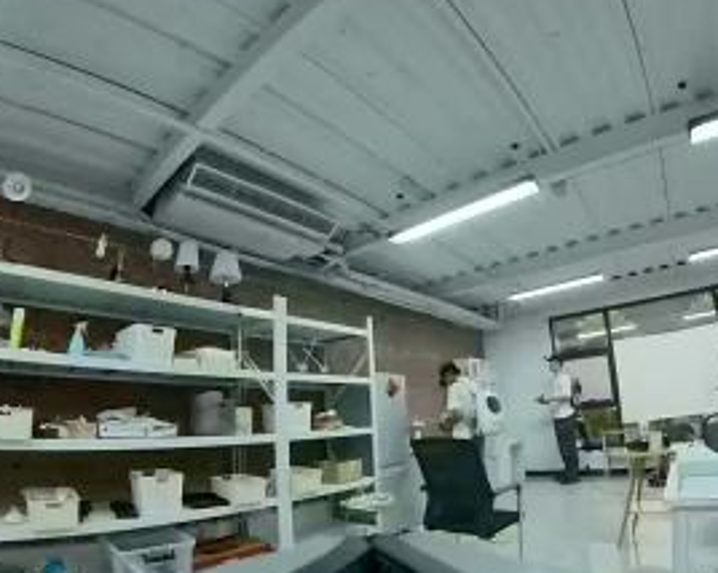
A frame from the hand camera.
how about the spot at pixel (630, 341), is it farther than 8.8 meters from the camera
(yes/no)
No.
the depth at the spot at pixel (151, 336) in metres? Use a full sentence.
The distance between the lens and the spot at pixel (151, 336) is 2.28 meters.
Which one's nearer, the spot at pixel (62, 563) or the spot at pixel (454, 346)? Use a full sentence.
The spot at pixel (62, 563) and the spot at pixel (454, 346) differ in depth, and the closer of them is the spot at pixel (62, 563).
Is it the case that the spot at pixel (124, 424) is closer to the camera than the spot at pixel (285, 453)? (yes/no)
Yes.
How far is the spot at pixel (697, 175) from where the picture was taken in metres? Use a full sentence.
In this image, the depth of the spot at pixel (697, 175) is roughly 3.17 meters.
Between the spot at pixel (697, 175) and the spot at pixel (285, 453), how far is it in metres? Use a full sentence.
The segment joining the spot at pixel (285, 453) and the spot at pixel (697, 175) has a length of 4.41 meters.
